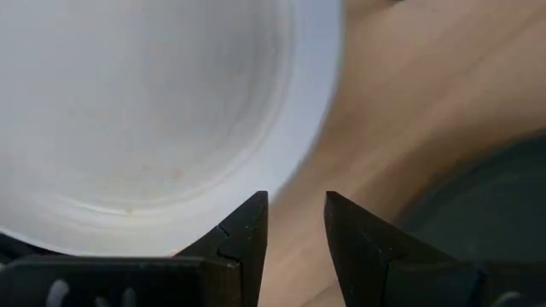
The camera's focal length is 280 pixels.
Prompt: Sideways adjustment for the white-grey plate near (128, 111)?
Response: 82 millimetres left

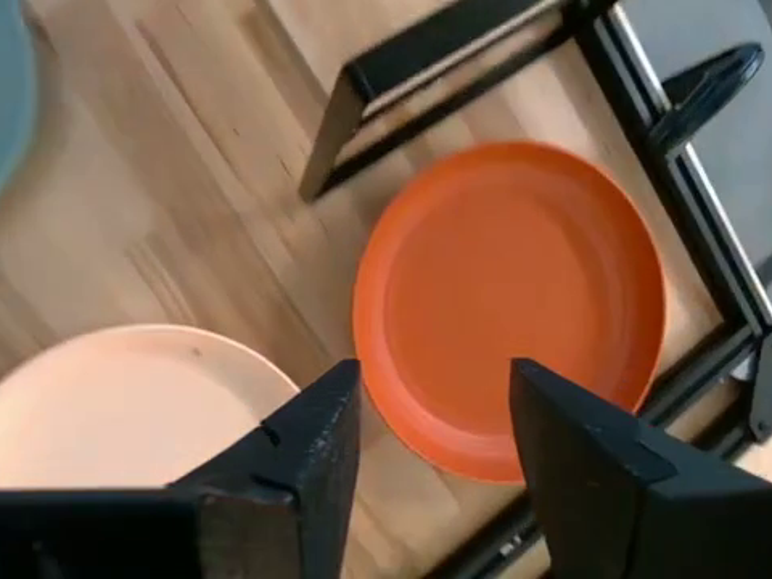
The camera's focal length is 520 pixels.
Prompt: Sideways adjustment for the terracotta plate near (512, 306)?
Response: 64 millimetres right

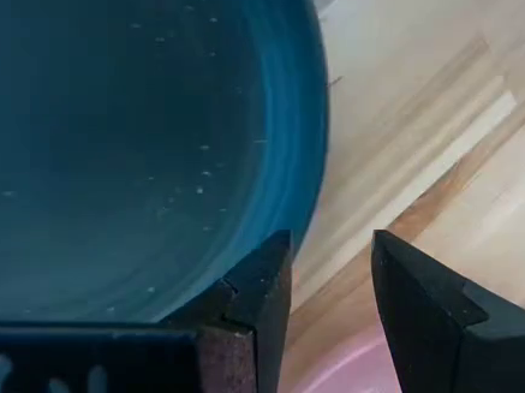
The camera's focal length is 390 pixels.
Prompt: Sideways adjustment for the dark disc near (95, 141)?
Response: 80 millimetres left

